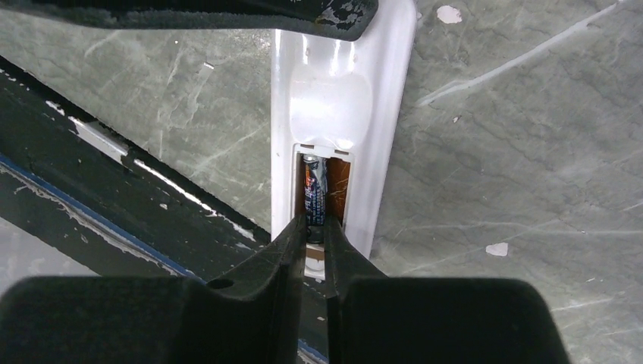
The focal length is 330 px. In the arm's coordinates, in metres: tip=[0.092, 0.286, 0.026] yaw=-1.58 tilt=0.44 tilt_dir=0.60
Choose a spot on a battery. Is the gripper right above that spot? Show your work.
Battery: at (315, 185)
Spot straight below the gripper: (325, 201)
Error right in the image ≈ 0.001 m
Error up in the image ≈ 0.018 m
Image right, in the arm's axes = (cos(yaw), sin(yaw)) = (cos(-1.58), sin(-1.58)) = (-0.009, -1.000)
Image up, in the arm's axes = (-sin(yaw), cos(yaw)) = (1.000, -0.009)
Move = error right · image right + error up · image up = 0.001 · (-0.009, -1.000) + 0.018 · (1.000, -0.009) = (0.018, -0.001) m
Target = tip + move = (0.092, 0.286) + (0.018, -0.001) = (0.110, 0.285) m
Distance to move = √(0.018² + (-0.001)²) = 0.018 m
Lined up (within 0.02 m)? 0.018 < 0.02, so yes
